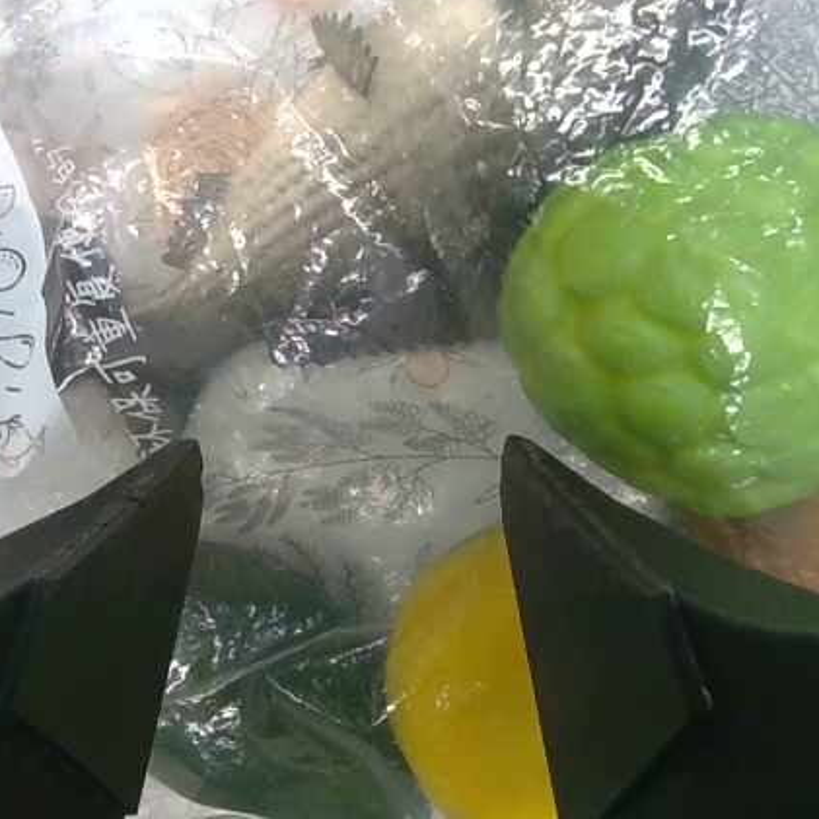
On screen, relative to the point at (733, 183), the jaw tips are lower.
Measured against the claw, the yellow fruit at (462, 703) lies right.
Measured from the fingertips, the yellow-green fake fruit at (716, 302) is 7.1 cm away.
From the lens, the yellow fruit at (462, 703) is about 16.4 cm away.
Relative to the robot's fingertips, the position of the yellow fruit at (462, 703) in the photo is lower.
